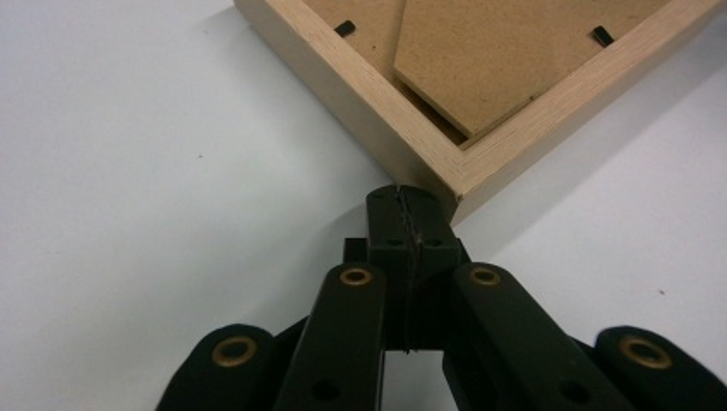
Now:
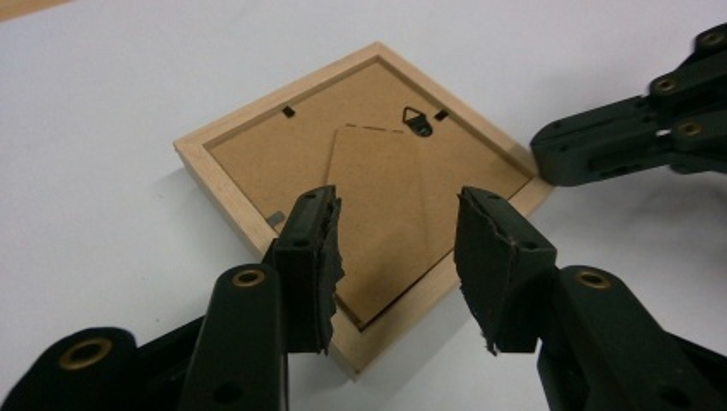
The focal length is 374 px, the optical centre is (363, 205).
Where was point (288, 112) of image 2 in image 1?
out of view
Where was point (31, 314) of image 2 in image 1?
[76, 154]
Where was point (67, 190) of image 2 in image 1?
[107, 33]
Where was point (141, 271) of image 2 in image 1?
[187, 113]
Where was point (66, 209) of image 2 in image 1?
[106, 52]
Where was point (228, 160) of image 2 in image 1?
out of view
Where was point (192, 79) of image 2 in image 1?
out of view
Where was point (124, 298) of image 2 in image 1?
[169, 140]
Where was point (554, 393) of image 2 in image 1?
on the gripper
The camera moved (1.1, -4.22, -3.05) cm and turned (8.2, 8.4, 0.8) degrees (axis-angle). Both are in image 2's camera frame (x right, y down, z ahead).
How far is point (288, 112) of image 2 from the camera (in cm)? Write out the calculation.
Match in image 1: out of view, so can't triangulate
Estimated depth ≈ 17.5 cm
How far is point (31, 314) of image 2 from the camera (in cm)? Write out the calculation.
Match in image 1: (76, 154)
Lens distortion: small
With the camera's turn undone = (76, 154) rotated by (-8.2, -8.4, -0.8) degrees = (-20, 210)
Disparity in y = 210 − 314 = -104 px
Pixels from centre = 210 − 205 = 5 px
Depth = (focal length × move down − pixels from centre × move ahead) / disparity = (374 × (-4.22) − 5 × (-3.05)) / (-104) = (-1578.28 − (-15.25)) / (-104) = -1563.03 / (-104) = 15.0 cm
